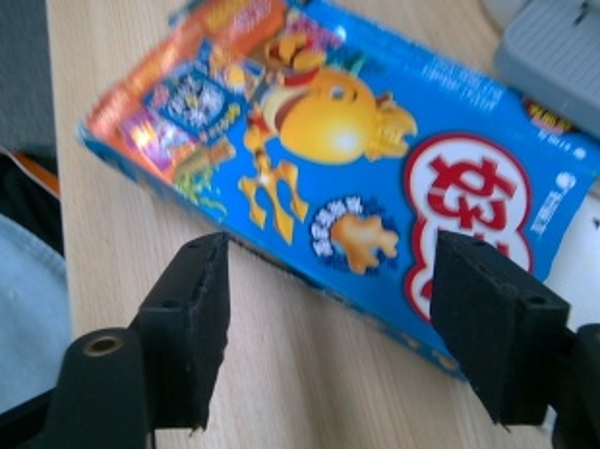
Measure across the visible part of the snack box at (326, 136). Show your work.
True size ≈ 15.2 cm
Edges: (167, 39), (548, 272)
Apparent size = sqrt((548 - 167)^2 + (272 - 39)^2) = 447 px
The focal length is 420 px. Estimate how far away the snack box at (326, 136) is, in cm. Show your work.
Depth = focal length * true size / apparent size = 420 * 15.2 / 447 = 14.3 cm
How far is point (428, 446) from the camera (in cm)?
14.1
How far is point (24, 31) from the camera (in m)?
1.038
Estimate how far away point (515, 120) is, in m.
0.150
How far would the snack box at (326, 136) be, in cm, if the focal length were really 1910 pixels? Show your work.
Depth = focal length * true size / apparent size = 1910 * 15.2 / 447 = 64.9 cm
